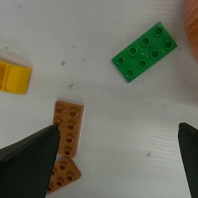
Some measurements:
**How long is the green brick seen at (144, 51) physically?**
At full length, the green brick seen at (144, 51) measures close to 6.4 centimetres.

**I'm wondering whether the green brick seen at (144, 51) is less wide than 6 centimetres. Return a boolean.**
True

